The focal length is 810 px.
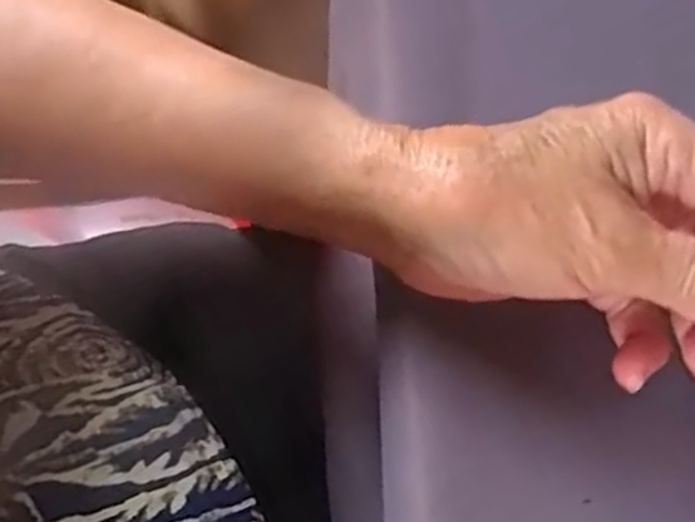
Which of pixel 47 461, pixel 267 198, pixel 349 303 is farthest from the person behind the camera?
pixel 349 303

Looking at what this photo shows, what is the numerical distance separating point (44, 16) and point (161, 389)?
0.495ft

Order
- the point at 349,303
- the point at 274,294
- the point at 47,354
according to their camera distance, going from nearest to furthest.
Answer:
1. the point at 47,354
2. the point at 349,303
3. the point at 274,294

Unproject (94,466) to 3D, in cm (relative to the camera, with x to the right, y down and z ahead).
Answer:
(-9.0, 7.3, 28.8)

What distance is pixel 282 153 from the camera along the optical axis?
240 mm

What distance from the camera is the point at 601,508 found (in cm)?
27.5

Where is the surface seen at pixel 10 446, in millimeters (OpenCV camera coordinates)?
(-115, 63, 278)

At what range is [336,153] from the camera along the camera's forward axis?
0.233 metres

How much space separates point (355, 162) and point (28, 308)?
0.171 m

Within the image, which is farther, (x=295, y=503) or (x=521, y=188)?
(x=295, y=503)

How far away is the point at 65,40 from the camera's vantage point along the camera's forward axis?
0.261 metres

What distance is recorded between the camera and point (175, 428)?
32.1 centimetres

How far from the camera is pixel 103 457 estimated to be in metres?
0.293

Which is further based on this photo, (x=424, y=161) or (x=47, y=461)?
(x=47, y=461)

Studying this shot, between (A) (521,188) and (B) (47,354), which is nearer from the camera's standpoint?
(A) (521,188)

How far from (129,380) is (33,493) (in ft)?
0.213

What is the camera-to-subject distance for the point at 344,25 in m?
0.335

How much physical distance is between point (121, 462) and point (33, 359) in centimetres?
5.5

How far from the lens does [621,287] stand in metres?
0.230

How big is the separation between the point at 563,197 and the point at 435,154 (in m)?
0.037

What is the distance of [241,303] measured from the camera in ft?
1.355

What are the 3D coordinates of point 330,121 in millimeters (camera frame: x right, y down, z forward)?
(-5, -41, 237)

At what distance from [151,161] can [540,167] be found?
12.2 centimetres
